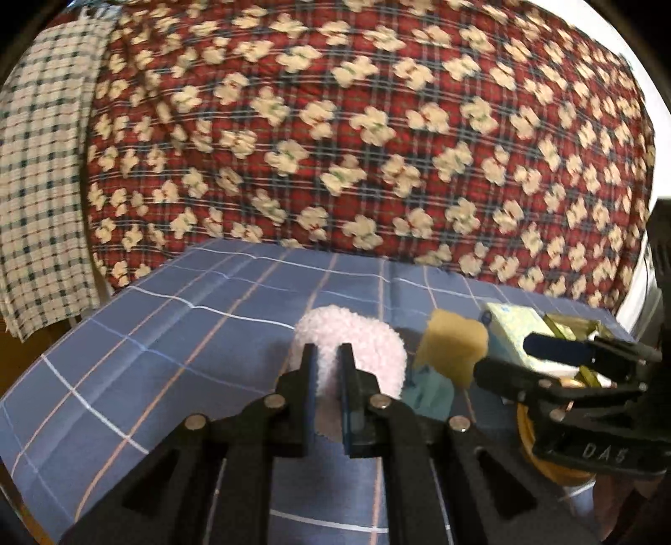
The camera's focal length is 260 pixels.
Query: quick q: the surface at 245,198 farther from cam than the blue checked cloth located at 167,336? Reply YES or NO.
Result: YES.
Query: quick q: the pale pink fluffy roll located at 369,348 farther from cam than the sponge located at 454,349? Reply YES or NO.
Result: NO.
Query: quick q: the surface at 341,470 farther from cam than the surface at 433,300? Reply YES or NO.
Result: NO.
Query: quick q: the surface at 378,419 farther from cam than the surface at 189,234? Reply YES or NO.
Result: NO.
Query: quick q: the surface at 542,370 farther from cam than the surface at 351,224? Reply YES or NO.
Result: NO.
